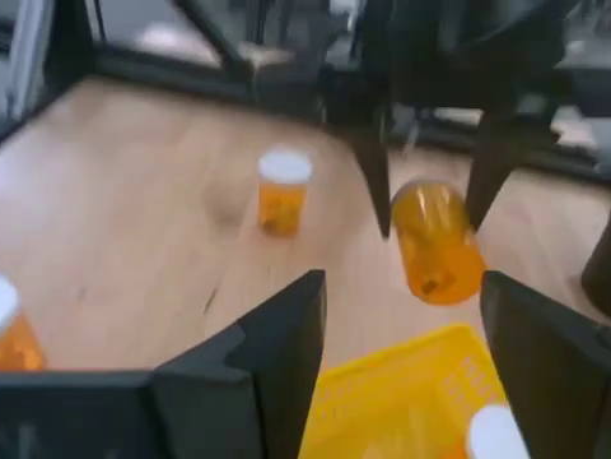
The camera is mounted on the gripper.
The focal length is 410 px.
Would moving the gripper 9 cm in its pointing direction leave it still before the basket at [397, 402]?
=> Yes.
Are the gripper and the bottle at [442, 260] aligned to within 2 cm?
=> No.
How much more must the gripper move forward for its fingers to be level with the bottle at [442, 260], in centimeters?
=> About 9.0 cm.
How much higher or lower than the tool line is the basket, as seen by the wrist camera, in centimeters?
=> Down: 16.0 cm.
